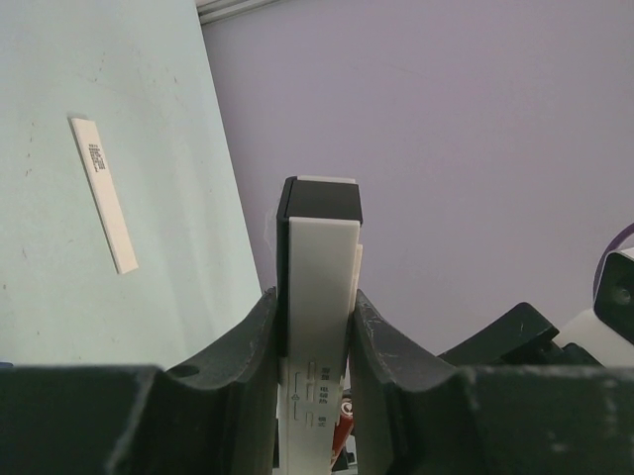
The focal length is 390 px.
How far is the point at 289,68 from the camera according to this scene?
796 millimetres

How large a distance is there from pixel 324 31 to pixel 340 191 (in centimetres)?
78.4

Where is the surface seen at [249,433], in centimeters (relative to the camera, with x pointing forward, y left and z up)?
(6.6, 1.2, -3.3)

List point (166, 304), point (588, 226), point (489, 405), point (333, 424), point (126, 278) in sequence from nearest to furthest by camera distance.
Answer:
point (489, 405) → point (333, 424) → point (126, 278) → point (166, 304) → point (588, 226)

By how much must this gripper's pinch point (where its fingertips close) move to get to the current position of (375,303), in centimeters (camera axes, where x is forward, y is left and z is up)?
(65.6, -11.7, -11.3)

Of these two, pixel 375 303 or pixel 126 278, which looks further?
pixel 375 303

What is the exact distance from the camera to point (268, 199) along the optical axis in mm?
821

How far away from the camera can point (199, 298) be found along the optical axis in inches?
20.33

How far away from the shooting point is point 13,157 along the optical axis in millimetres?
284

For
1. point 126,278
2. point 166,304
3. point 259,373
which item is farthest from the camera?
point 166,304

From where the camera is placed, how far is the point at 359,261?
111 mm

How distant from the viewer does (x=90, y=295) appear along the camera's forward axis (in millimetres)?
330

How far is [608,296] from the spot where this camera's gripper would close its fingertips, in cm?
14.5

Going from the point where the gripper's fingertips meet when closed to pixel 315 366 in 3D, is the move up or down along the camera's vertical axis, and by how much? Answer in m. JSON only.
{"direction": "down", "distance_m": 0.024}

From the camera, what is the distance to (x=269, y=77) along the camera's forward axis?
0.803 meters

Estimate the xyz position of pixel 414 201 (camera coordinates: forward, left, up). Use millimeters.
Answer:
(778, -189, 79)

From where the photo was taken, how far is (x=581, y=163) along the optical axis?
0.727m

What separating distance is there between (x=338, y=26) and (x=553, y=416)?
0.869 metres

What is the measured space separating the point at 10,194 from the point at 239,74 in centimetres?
62.4

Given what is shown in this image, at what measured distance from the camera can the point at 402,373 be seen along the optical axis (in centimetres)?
7.4

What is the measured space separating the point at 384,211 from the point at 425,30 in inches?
14.29

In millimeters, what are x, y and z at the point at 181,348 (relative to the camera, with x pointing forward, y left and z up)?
(449, 162, -126)

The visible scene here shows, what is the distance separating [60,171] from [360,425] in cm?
34.0

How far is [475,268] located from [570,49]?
0.444 m

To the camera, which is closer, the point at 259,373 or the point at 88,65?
the point at 259,373

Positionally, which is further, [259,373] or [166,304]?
[166,304]

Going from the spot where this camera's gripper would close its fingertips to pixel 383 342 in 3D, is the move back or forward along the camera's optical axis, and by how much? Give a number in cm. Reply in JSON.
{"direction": "back", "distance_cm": 5.6}
